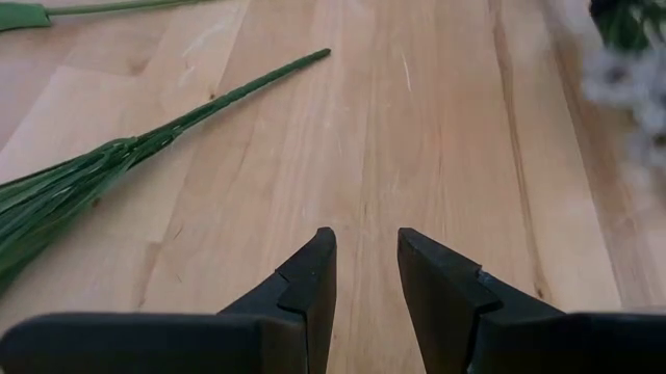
Input: How do the surface at [221, 33] and the surface at [416, 346] compare, which is closer to the camera?
Output: the surface at [416, 346]
Input: In three-dimensional space, how far apart are the surface at [553, 59] and the surface at [484, 155] in mm?
Output: 122 mm
Input: the surface at [553, 59] vs the surface at [474, 154], which is further away
Output: the surface at [553, 59]
